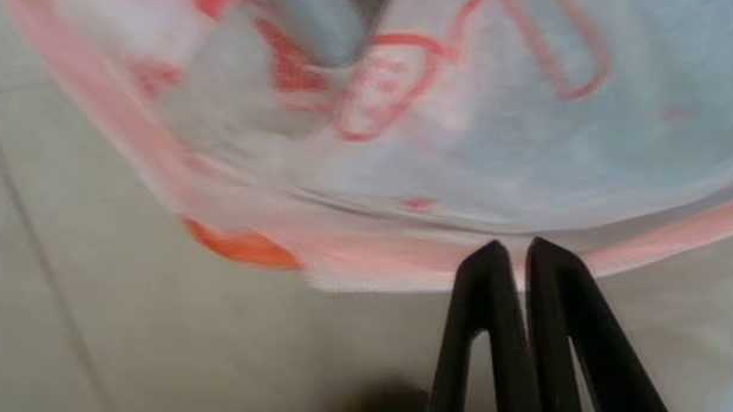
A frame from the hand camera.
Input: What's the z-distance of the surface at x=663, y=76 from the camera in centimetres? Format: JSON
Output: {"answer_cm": 22.5}
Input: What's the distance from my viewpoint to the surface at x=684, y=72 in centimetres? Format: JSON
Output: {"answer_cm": 22.6}
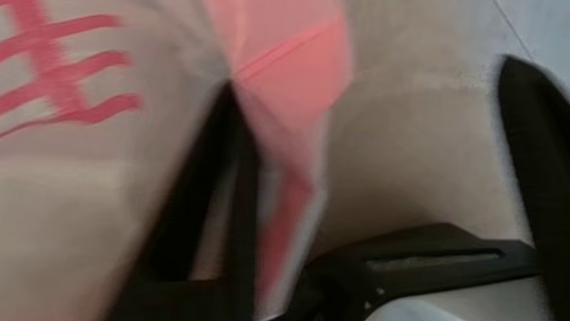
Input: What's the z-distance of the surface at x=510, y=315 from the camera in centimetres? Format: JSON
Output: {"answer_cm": 46.1}
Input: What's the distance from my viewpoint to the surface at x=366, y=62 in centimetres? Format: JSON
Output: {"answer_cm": 64.2}
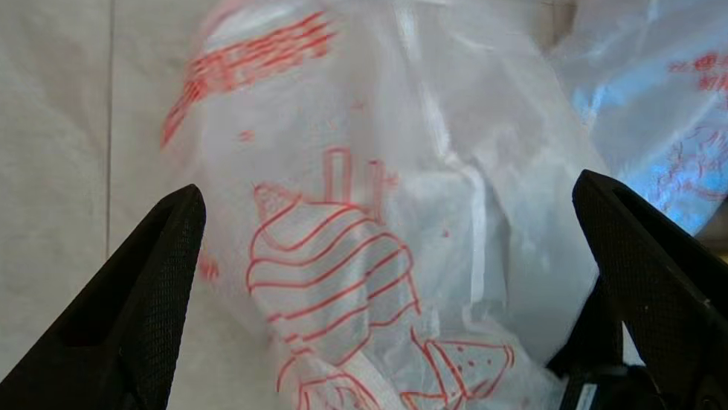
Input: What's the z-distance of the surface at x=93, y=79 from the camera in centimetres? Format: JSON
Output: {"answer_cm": 55.1}
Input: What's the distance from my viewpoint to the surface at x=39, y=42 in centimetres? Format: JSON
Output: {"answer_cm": 53.7}
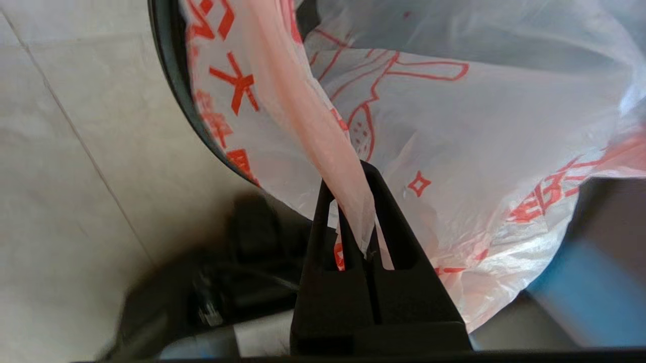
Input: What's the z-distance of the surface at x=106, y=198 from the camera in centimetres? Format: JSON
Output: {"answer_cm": 50.4}
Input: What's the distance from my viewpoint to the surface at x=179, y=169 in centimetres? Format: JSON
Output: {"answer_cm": 51.6}
